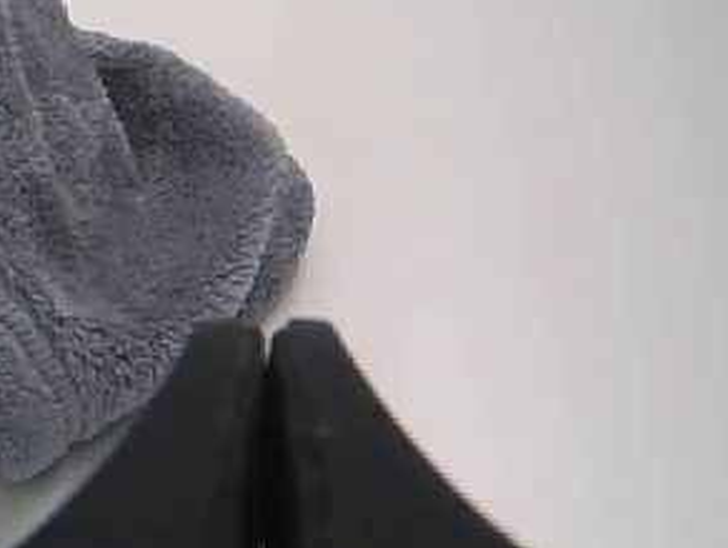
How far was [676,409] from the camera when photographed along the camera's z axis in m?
0.37

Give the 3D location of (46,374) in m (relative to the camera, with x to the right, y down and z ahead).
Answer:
(-0.078, 0.025, 0.304)

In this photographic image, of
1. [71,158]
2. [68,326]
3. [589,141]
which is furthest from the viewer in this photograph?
[589,141]

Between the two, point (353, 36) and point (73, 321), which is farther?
point (353, 36)

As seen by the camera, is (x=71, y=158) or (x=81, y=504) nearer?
(x=81, y=504)

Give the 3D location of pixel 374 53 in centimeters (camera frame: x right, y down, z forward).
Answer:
(0.5, -9.2, 51.1)

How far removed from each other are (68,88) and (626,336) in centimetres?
18.8

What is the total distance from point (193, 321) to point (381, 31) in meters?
0.22

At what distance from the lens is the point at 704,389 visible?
37.6cm

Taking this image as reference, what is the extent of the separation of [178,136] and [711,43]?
0.25 metres

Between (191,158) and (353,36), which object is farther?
(353,36)

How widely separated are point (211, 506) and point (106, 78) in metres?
0.34

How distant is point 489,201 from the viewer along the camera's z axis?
438mm

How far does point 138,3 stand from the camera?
21.12 inches

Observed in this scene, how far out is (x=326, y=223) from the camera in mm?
423

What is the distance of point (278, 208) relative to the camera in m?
0.38

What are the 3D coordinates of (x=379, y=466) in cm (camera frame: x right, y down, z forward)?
(0.1, 1.3, 9.0)

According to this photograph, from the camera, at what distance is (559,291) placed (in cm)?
40.4

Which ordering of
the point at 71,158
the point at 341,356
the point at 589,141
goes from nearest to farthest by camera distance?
the point at 341,356 → the point at 71,158 → the point at 589,141

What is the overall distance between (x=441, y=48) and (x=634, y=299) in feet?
0.53

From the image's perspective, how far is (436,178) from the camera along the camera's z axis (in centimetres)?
44.7

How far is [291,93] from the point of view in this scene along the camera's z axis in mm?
484

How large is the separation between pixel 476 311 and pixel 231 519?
0.31 meters
